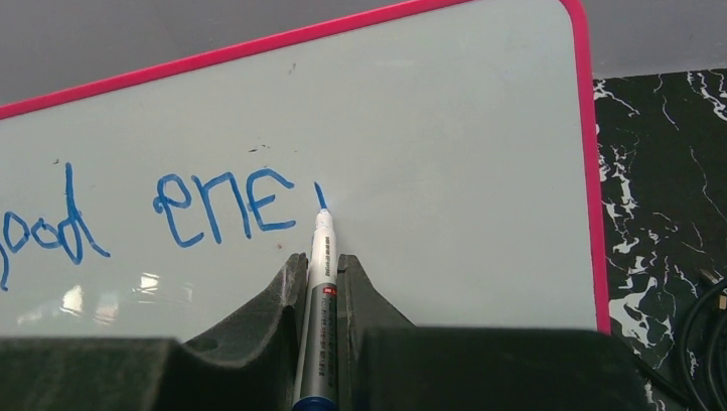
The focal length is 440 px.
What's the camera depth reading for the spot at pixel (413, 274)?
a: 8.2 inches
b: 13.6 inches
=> a
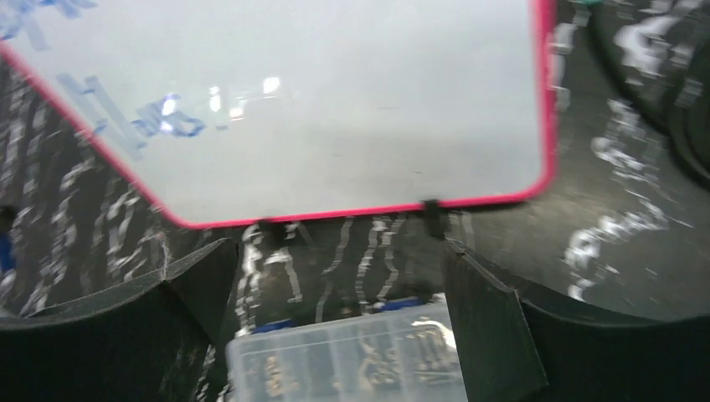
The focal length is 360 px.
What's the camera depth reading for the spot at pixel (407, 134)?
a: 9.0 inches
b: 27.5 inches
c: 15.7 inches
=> a
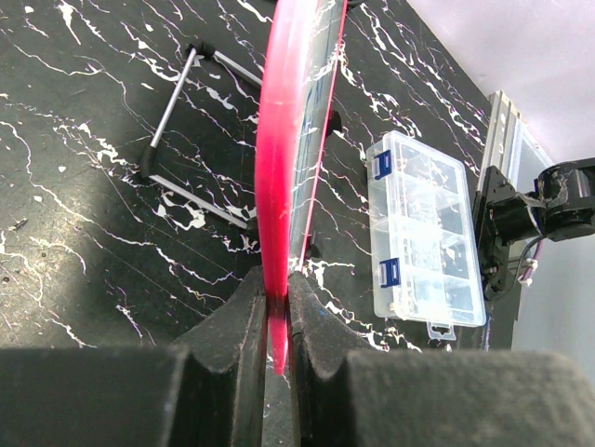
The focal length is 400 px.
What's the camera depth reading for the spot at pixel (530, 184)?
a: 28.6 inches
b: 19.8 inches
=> a
